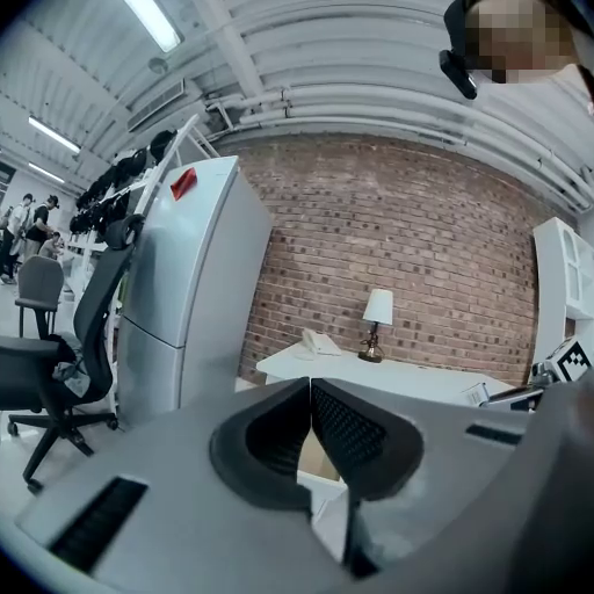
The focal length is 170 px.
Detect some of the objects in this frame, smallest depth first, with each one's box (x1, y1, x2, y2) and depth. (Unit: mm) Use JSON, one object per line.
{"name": "silver refrigerator", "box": [117, 157, 271, 427], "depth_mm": 590}
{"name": "red cloth", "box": [171, 168, 197, 201], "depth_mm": 627}
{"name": "table lamp", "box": [358, 289, 393, 363], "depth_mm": 856}

